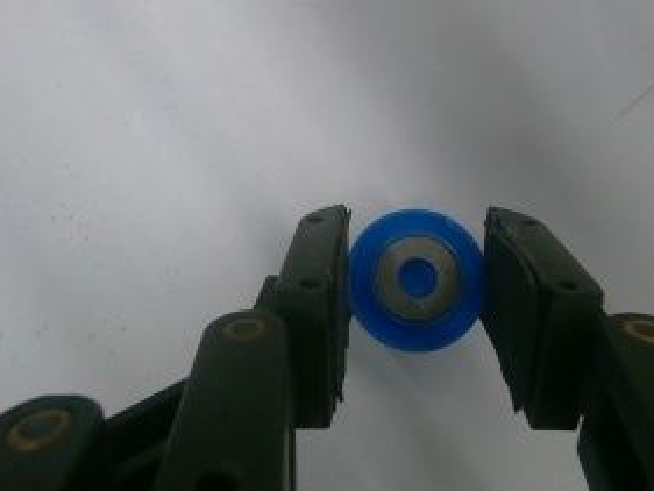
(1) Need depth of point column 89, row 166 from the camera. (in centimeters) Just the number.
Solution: 13.6
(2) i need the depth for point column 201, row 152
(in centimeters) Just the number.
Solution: 13.5
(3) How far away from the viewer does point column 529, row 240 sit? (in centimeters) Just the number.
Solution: 8.1
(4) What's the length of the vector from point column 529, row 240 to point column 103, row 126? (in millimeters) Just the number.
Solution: 111
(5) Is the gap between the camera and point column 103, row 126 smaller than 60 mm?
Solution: No
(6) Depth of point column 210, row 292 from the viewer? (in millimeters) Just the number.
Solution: 133
